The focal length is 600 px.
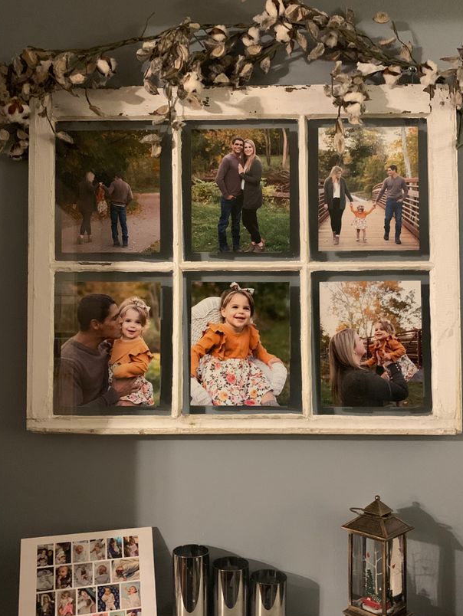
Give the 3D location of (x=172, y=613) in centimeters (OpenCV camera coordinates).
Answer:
(-15, 75, 146)

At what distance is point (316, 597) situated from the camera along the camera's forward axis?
1443 millimetres

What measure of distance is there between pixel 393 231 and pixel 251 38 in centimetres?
56

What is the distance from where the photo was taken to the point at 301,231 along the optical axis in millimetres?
1441

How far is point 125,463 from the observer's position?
1.47m

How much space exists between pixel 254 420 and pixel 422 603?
606 mm

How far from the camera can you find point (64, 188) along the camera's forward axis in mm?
1463

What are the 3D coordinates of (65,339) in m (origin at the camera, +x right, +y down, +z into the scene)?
(-0.40, 0.07, 1.45)

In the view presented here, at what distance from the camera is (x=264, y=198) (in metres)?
1.46

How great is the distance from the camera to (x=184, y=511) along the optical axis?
57.5 inches

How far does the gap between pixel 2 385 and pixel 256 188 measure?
0.78 metres

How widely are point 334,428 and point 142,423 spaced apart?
0.46 metres

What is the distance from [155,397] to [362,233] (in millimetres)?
634

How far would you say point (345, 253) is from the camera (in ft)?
4.74

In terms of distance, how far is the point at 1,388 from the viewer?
4.84 ft

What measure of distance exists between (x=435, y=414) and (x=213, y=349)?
0.55m

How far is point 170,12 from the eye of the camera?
1.50 m

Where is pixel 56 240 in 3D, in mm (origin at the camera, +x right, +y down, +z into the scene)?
(-422, -163, 1457)
